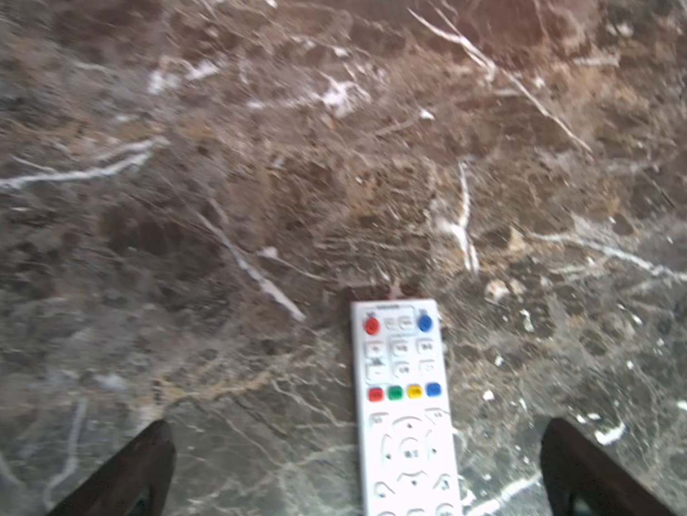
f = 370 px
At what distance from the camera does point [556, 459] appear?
9 cm
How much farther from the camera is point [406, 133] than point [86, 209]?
4 cm
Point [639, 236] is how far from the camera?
26 cm
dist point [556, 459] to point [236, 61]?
26 cm
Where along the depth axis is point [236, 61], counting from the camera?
25 cm
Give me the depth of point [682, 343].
25 cm
